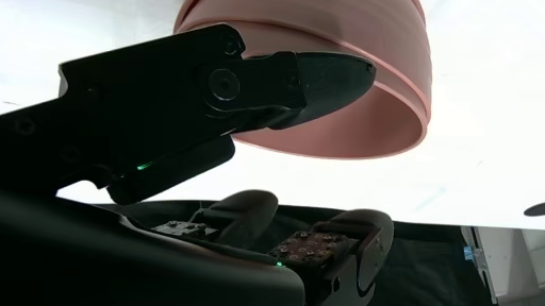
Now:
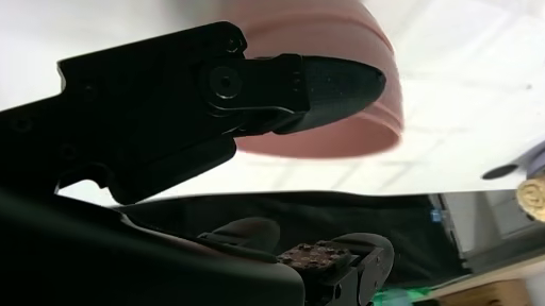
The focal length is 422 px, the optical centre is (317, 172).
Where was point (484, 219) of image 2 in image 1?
[521, 263]
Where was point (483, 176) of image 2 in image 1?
[526, 212]
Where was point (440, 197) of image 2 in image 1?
[473, 231]
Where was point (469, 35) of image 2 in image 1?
[523, 32]
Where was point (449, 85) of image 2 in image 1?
[494, 95]
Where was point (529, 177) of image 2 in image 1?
out of view
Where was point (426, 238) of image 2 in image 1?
[455, 277]
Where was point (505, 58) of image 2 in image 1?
out of view
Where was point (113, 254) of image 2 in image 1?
on the gripper
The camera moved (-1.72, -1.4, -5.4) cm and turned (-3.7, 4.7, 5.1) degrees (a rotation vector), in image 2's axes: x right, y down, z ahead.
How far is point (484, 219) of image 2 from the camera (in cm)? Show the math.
Same point in image 1: (521, 263)
Lens distortion: small
With the camera's turn undone = (521, 263) rotated by (3.7, -4.7, -5.1) degrees = (484, 216)
Parallax in y = 216 − 219 = -3 px, too small to triangulate
Depth ≈ 189.4 cm
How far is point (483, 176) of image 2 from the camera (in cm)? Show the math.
Same point in image 1: (526, 212)
Lens distortion: small
With the camera's turn undone = (526, 212) rotated by (3.7, -4.7, -5.1) degrees = (485, 167)
Parallax in y = 167 − 176 = -9 px, too small to triangulate
Depth ≈ 68.6 cm
